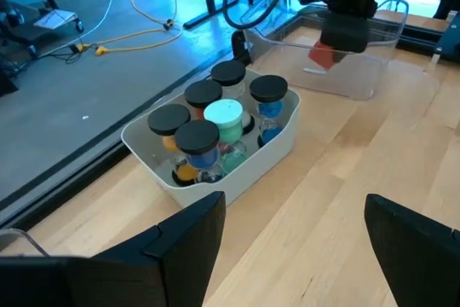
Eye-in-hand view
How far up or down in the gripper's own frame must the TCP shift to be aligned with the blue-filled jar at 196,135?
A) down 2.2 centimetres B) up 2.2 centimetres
A
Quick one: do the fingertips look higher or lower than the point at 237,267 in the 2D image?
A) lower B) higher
B
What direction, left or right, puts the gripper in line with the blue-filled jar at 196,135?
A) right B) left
B
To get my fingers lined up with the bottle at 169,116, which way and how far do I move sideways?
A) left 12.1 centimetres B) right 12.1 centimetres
A
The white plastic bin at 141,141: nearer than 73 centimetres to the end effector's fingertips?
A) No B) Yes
B
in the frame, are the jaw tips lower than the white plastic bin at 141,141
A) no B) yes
B
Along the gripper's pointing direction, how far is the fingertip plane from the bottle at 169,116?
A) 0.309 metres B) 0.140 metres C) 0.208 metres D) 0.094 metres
C
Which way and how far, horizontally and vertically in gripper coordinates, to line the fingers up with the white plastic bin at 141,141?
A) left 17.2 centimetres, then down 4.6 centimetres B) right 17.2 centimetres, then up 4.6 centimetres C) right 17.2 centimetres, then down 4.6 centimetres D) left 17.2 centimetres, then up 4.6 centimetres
A
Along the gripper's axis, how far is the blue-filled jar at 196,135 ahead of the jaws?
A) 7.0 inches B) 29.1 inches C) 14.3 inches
A
